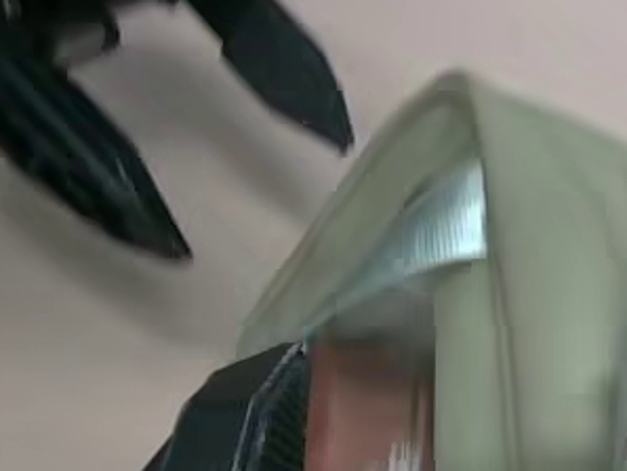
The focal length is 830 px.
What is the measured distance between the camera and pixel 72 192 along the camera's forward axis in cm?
21.3

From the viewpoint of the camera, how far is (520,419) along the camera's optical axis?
106 millimetres

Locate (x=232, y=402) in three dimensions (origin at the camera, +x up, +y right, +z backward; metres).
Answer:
(-0.016, -0.008, -0.078)

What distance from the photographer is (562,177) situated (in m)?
0.145

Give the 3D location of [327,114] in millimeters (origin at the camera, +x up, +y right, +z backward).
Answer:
(39, 5, -271)

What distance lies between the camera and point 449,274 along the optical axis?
0.134 metres

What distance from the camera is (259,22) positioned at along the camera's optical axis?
273 mm

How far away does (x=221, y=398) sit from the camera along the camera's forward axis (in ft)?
0.262

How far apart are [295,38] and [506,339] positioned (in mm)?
177

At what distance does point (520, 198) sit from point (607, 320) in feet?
0.090

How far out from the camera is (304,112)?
27.4 centimetres

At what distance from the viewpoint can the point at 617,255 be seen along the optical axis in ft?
0.434

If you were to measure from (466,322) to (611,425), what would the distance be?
2.7 cm

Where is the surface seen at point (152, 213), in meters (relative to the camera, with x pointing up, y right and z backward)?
(0.005, -0.040, -0.215)

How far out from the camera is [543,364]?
0.111m
